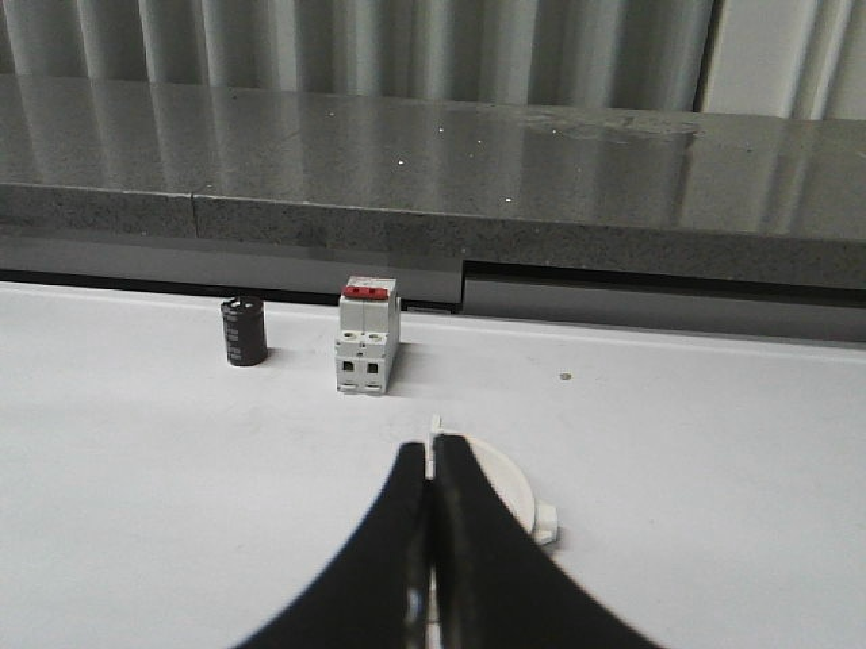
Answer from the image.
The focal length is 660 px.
the cylinder at (241, 311) forward separation from the jaw tips along the tool axis (inches)	14.2
left or right from the gripper to the cylinder at (241, 311)	left
